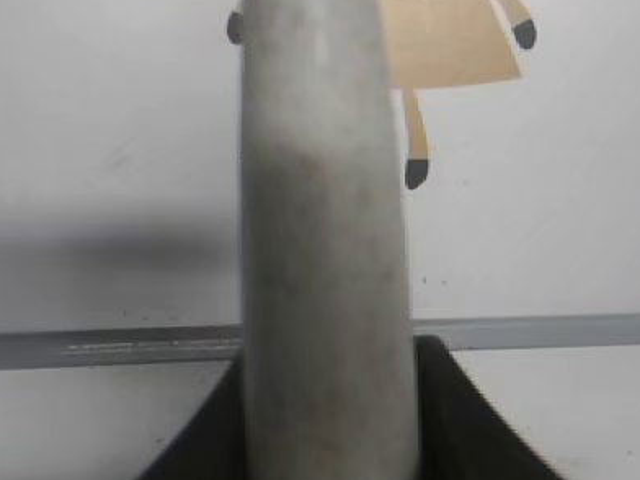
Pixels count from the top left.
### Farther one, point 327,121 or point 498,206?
point 498,206

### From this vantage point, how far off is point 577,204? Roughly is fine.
around 18 centimeters

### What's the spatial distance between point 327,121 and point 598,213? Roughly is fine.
around 12 centimeters

